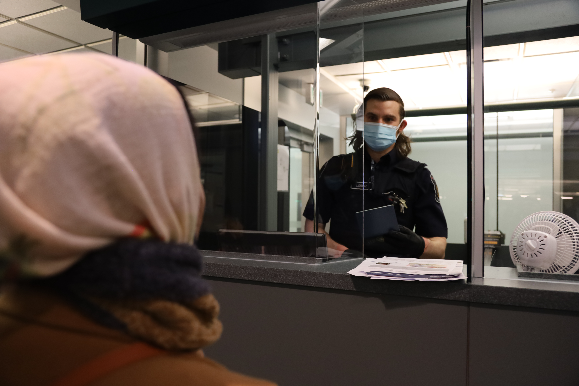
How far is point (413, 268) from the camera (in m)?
1.346
